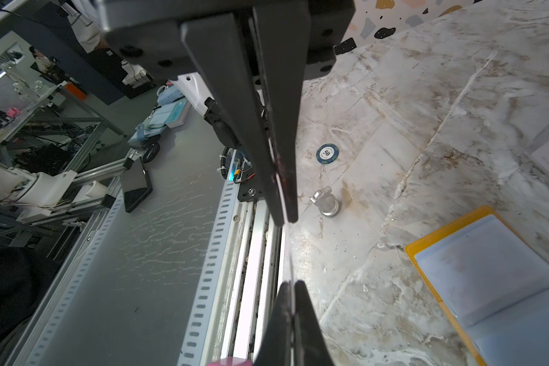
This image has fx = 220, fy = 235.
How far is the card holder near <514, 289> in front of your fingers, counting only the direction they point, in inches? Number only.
2.7
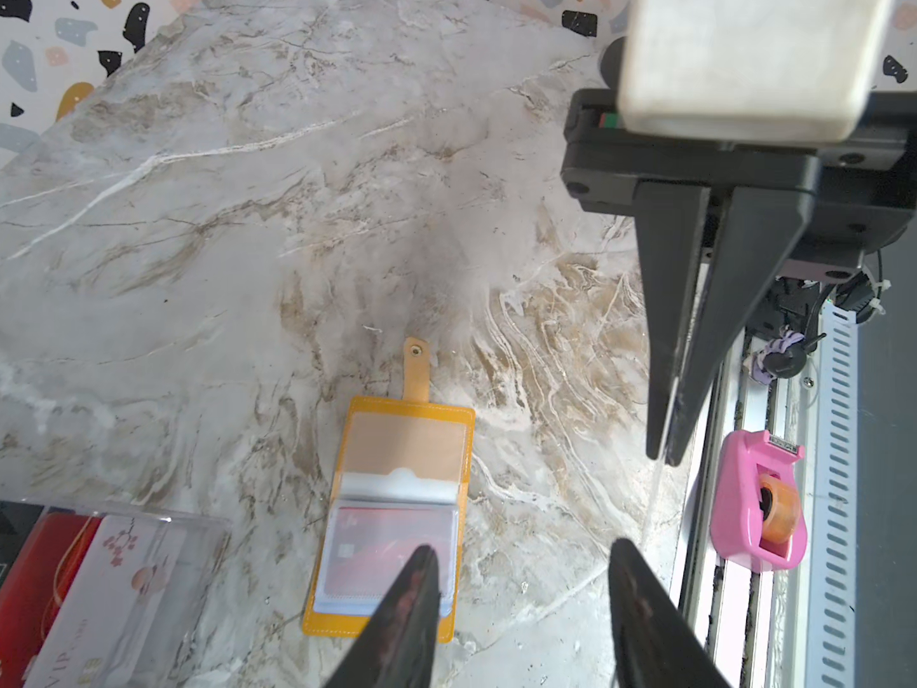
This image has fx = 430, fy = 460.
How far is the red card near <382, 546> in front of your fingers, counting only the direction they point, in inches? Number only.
6.1
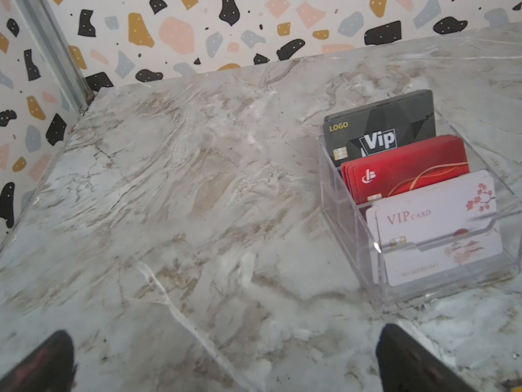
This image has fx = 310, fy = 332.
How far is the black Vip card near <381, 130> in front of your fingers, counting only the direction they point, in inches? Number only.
6.9
